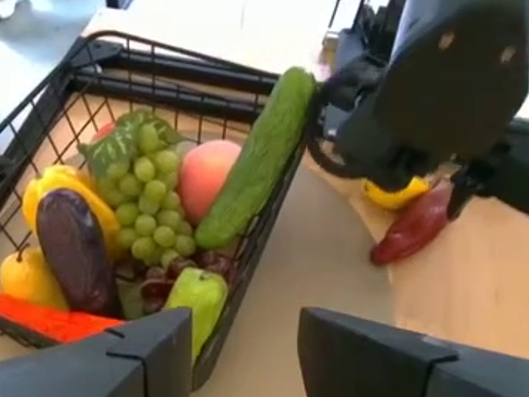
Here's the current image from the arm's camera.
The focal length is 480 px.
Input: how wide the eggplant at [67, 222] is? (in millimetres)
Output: About 41 millimetres
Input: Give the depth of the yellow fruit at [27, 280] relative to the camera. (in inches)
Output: About 13 inches
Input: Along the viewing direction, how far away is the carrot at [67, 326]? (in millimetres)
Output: About 328 millimetres
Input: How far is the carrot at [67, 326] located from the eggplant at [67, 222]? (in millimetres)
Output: About 72 millimetres
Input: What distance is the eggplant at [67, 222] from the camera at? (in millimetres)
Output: About 334 millimetres
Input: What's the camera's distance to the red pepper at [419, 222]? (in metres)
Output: About 0.45 metres
